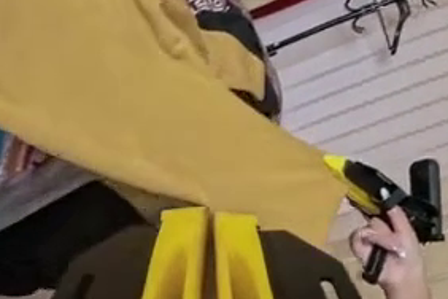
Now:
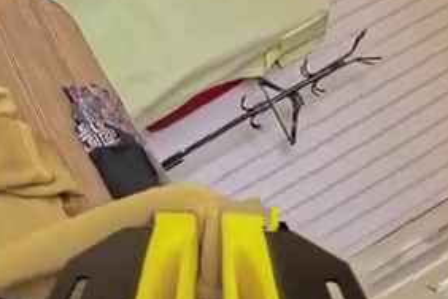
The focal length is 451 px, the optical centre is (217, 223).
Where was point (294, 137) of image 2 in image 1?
[396, 47]
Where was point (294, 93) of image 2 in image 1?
[403, 0]
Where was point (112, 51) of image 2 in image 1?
out of view
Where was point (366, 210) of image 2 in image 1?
out of view
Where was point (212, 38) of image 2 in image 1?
out of view
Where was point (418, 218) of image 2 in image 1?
out of view
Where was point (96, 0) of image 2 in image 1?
out of view
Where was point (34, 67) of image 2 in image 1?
out of view
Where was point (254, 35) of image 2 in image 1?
out of view
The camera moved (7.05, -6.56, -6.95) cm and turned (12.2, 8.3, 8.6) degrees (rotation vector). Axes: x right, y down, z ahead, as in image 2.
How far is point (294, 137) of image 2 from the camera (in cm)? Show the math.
In image 1: (396, 47)
Lens distortion: too large to triangulate
Depth by eye ≈ 277.3 cm
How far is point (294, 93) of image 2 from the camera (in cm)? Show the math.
In image 1: (403, 0)
Lens distortion: too large to triangulate
Depth by eye ≈ 269.4 cm
